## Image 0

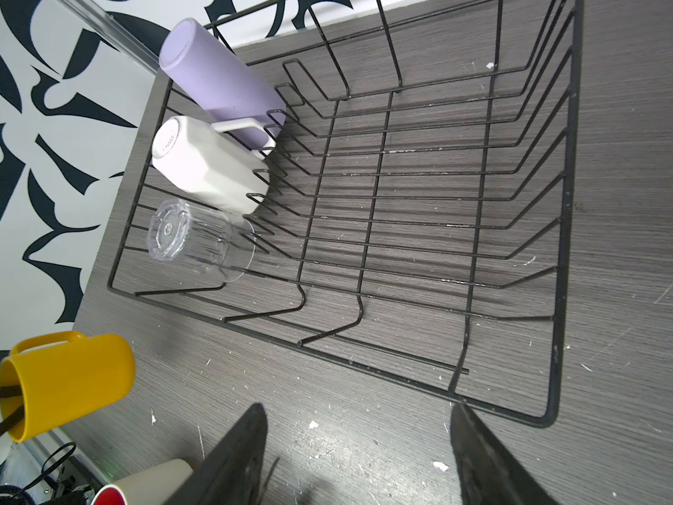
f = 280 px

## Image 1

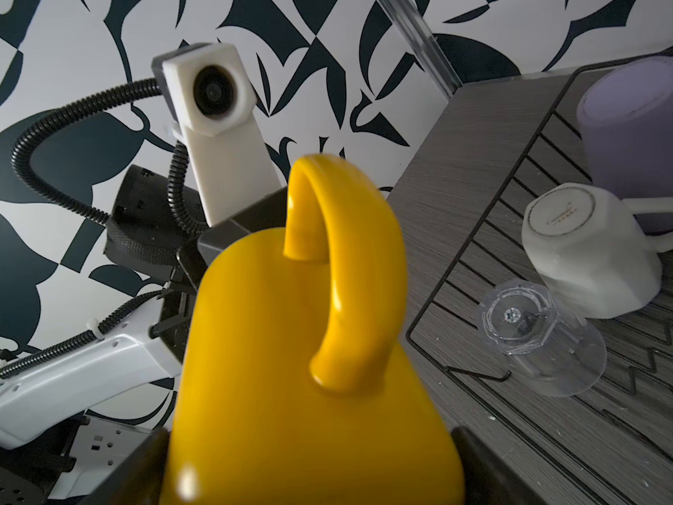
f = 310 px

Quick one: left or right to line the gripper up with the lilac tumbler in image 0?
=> left
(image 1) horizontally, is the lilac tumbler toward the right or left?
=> right
